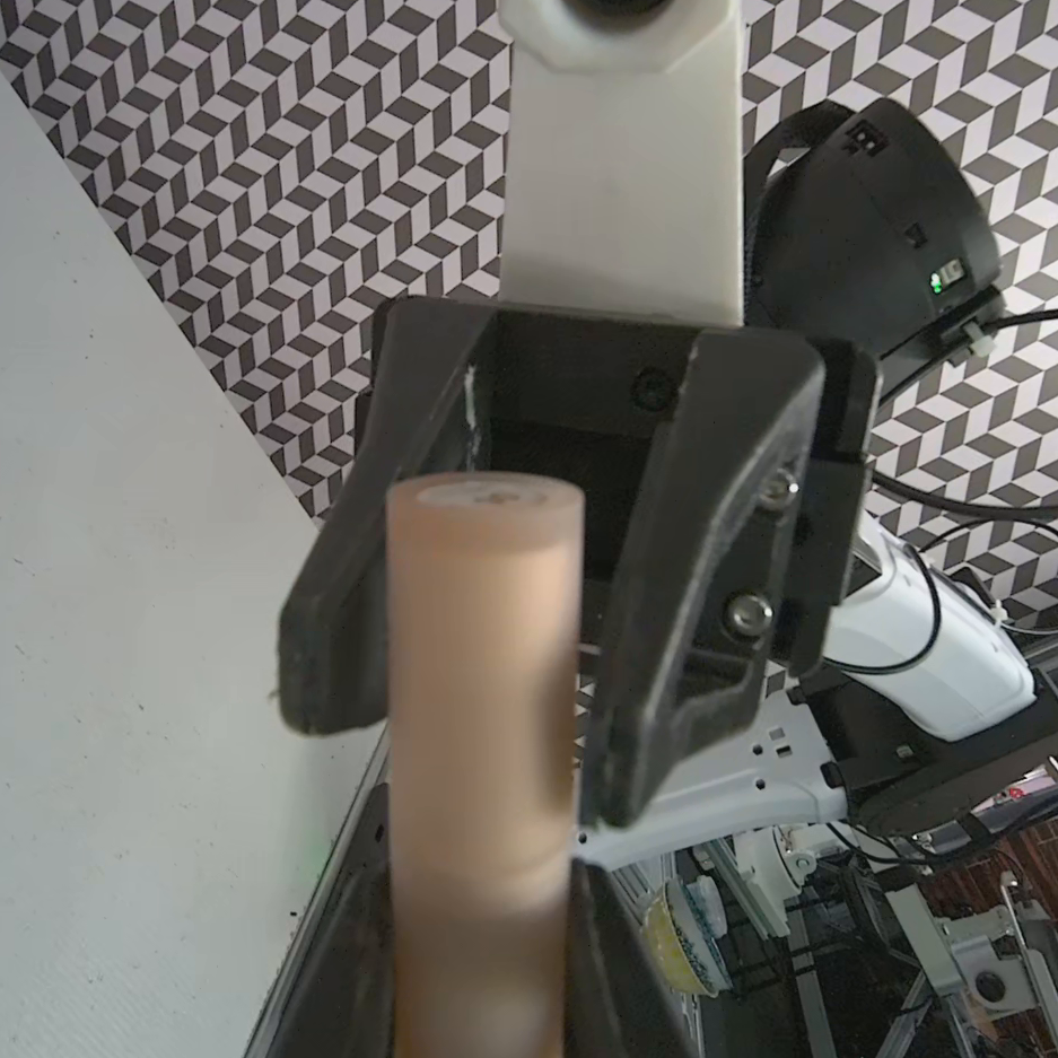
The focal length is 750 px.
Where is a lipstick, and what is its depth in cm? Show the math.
Location: (479, 723)
Endpoints: (388, 777), (574, 777)
Apparent span = 574 - 388 = 186 px
Actual span: about 2.0 cm
Depth = focal length * actual span / apparent span = 750 * 2.0 / 186 = 8.1 cm
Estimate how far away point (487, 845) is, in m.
0.079
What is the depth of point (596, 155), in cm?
13.4
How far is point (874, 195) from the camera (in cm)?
19.2
